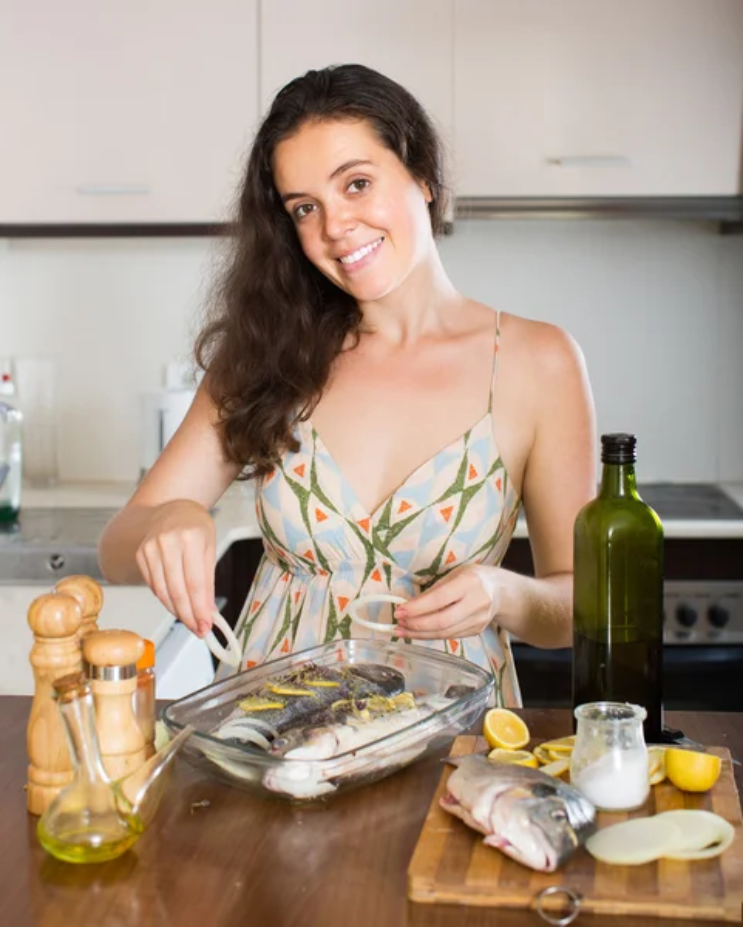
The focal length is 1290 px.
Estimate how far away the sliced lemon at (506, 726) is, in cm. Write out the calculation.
Edge pixels: (483, 730), (529, 730)
Actual span ≈ 4.2 cm
Apparent span = 529 - 483 = 46 px
Distance from the camera = focal length * actual span / apparent span = 1290 * 4.2 / 46 = 117.8 cm
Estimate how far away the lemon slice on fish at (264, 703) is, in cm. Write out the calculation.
Edge pixels: (238, 704), (285, 703)
Actual span ≈ 4.1 cm
Apparent span = sqrt((285 - 238)^2 + (704 - 703)^2) = 47 px
Distance from the camera = focal length * actual span / apparent span = 1290 * 4.1 / 47 = 112.5 cm
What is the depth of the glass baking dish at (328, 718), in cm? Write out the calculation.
Edge pixels: (190, 758), (473, 664)
Actual span ≈ 26.4 cm
Apparent span = sqrt((473 - 190)^2 + (758 - 664)^2) = 298 px
Distance from the camera = focal length * actual span / apparent span = 1290 * 26.4 / 298 = 114.3 cm
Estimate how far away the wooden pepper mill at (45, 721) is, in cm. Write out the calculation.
Edge pixels: (48, 592), (46, 809)
Actual span ≈ 17.6 cm
Apparent span = sqrt((48 - 46)^2 + (809 - 592)^2) = 217 px
Distance from the camera = focal length * actual span / apparent span = 1290 * 17.6 / 217 = 104.6 cm
